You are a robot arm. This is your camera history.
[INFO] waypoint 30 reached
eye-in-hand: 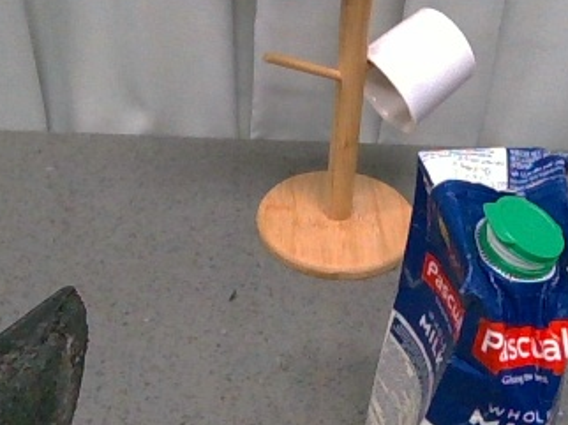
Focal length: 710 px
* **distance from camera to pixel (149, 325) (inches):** 19.1
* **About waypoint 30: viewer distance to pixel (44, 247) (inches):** 21.6
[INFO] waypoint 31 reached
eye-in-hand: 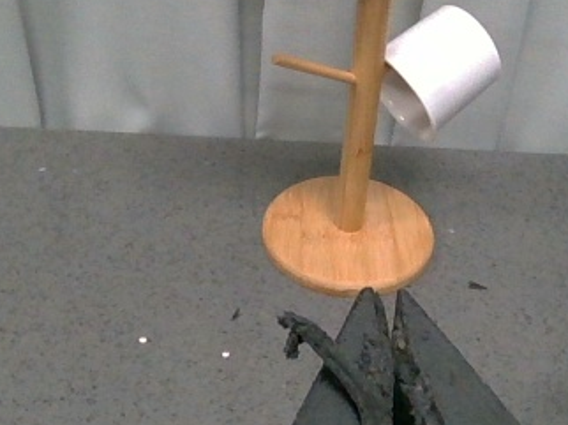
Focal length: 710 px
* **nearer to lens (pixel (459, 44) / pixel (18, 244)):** pixel (459, 44)
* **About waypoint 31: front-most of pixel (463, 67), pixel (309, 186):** pixel (463, 67)
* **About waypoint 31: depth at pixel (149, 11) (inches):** 23.1
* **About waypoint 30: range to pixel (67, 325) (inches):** 3.7
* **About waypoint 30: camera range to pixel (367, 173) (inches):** 25.7
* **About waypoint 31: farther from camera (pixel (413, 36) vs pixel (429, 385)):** pixel (413, 36)
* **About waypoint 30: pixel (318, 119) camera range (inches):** 27.0
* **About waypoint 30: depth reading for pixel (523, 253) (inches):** 10.0
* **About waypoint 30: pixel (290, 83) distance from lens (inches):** 26.1
